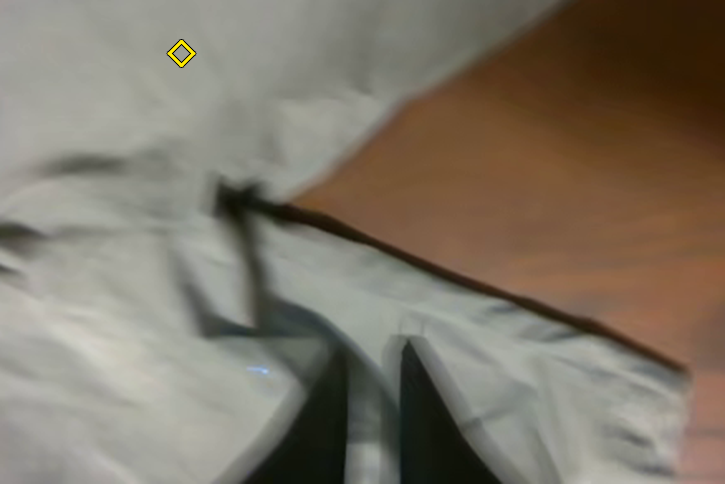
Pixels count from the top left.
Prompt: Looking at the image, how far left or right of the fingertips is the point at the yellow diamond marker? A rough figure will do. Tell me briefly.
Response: Roughly 0.13 m left.

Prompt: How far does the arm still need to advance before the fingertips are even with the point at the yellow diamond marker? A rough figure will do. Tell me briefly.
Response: Estimated 0.28 m.

